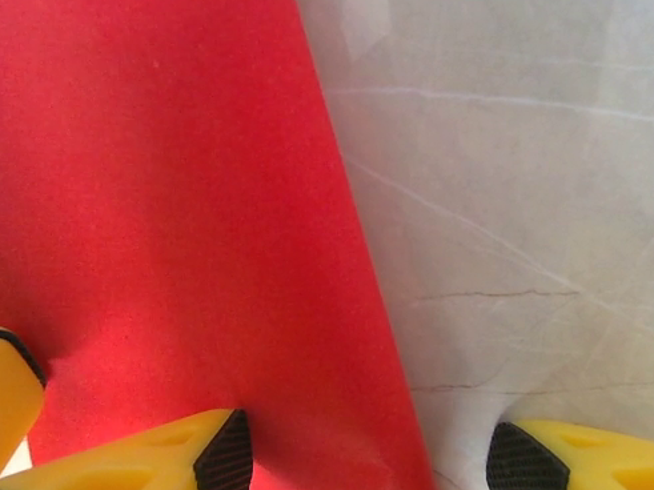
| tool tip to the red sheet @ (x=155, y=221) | 2 inches. |
